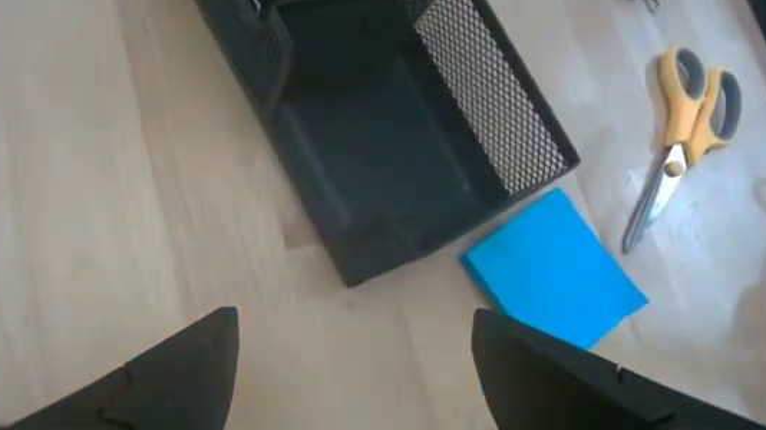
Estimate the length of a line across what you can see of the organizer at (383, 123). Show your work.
Physical size ≈ 11.5 cm
Edges: (272, 145), (501, 26)
Size in the image = √((501 - 272)² + (145 - 26)²) = 258 px
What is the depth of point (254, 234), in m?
0.20
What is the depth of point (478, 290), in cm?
23.0
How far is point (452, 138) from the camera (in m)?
0.25
